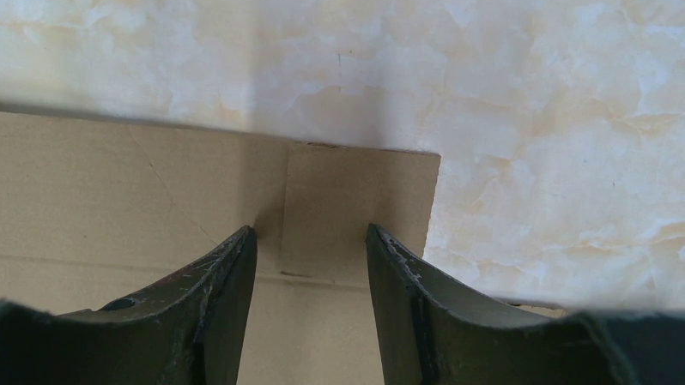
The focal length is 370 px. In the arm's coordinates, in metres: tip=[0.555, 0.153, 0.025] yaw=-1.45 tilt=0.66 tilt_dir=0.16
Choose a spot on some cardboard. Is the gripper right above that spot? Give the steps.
Cardboard: pixel (100, 201)
Spot straight below the gripper: (311, 229)
Gap right in the image ≈ -0.087 m
Gap up in the image ≈ 0.011 m
Image right, in the arm's axes = (cos(yaw), sin(yaw)) = (cos(-1.45), sin(-1.45)) = (0.121, -0.993)
Image up, in the arm's axes = (-sin(yaw), cos(yaw)) = (0.993, 0.121)
Move = gap right · image right + gap up · image up = -0.087 · (0.121, -0.993) + 0.011 · (0.993, 0.121) = (0.000, 0.088) m
New position = tip + move = (0.555, 0.153) + (0.000, 0.088) = (0.555, 0.241) m
Length of the move = √(0.000² + 0.088²) = 0.088 m
Lined up (within 0.02 m)? 0.088 ≥ 0.02, so no
